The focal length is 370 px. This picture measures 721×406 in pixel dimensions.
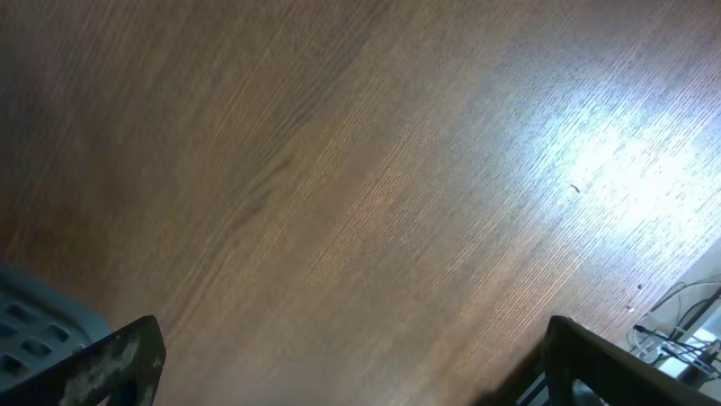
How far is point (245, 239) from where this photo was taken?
346 mm

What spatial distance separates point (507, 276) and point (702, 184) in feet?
0.638

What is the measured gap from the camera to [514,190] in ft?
1.099

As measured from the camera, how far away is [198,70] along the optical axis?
31.0 centimetres

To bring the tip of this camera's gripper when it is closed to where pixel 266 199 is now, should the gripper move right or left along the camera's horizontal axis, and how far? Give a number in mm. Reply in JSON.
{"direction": "left", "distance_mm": 83}

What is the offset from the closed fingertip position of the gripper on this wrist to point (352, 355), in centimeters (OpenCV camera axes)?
(-0.5, 12.4, 28.1)

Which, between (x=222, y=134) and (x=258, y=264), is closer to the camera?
(x=222, y=134)

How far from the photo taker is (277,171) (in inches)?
13.02

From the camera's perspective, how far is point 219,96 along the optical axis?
315 millimetres

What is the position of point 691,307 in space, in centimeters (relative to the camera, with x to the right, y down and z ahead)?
(33.6, 10.6, 36.4)

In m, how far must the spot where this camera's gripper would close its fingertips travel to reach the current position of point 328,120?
0.250

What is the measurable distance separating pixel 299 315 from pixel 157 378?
0.289 metres

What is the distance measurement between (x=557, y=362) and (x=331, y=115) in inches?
10.66

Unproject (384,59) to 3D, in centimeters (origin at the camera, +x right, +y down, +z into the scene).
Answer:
(2.3, -12.0, 30.9)

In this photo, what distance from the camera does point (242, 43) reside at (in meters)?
0.305

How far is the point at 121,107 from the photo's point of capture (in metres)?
0.317

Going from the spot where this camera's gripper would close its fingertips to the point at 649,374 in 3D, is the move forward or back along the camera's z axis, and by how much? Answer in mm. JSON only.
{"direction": "back", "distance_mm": 31}

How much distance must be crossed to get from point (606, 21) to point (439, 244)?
0.235 metres

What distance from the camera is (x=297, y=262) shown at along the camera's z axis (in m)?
0.351

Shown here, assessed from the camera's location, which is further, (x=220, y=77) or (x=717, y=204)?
(x=717, y=204)

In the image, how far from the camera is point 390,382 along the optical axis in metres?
0.383

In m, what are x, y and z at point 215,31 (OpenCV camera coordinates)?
(-0.118, -0.142, 0.303)

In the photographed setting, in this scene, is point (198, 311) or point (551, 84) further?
point (198, 311)

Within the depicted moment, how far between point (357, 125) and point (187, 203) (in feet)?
0.566

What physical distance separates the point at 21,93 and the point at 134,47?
10.9cm
